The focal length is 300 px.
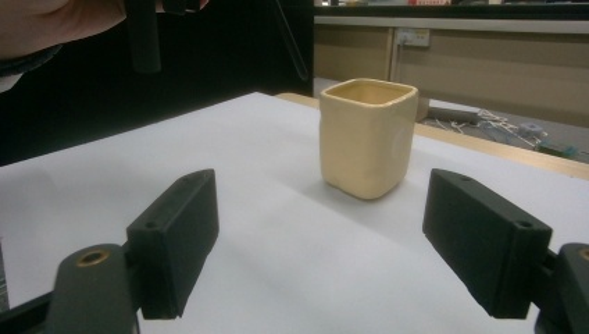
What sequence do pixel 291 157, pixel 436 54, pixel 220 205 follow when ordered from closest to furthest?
pixel 220 205
pixel 291 157
pixel 436 54

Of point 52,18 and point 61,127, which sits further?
point 61,127

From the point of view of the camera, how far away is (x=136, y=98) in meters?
0.785

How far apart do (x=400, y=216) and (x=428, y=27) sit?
1267mm

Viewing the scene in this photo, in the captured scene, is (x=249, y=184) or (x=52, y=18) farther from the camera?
(x=249, y=184)

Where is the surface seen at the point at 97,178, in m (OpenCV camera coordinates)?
(-0.268, 0.016, 0.409)

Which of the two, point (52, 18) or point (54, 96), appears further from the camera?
point (54, 96)

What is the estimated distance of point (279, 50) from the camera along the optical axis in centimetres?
110.8

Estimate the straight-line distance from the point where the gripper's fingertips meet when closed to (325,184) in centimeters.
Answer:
25.4

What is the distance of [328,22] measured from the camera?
151.4 cm

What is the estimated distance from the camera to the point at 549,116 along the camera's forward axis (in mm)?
1274

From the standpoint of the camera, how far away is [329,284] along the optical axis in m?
0.239

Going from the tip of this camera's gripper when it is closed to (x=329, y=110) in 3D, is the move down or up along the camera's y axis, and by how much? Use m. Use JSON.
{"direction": "up", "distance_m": 0.064}

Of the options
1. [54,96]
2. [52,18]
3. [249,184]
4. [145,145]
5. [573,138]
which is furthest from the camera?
[573,138]

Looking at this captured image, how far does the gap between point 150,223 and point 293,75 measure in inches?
46.89

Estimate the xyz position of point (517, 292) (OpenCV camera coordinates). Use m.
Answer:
(0.050, 0.028, 0.067)

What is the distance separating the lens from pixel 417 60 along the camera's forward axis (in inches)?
55.42

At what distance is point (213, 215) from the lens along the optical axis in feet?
0.311

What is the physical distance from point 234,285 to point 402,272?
13.7cm

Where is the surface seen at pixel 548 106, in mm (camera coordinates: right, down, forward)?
(1069, -254, 1262)

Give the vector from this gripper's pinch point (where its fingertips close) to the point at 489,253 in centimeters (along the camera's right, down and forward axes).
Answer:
(3.7, 1.4, -4.2)

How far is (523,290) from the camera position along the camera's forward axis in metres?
0.067

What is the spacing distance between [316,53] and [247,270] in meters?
1.581

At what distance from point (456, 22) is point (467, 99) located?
0.349 m

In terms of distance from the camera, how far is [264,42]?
1043 mm

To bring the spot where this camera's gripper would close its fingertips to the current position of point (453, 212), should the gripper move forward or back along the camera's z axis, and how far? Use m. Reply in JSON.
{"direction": "back", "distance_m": 0.030}

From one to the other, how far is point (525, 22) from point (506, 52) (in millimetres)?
133
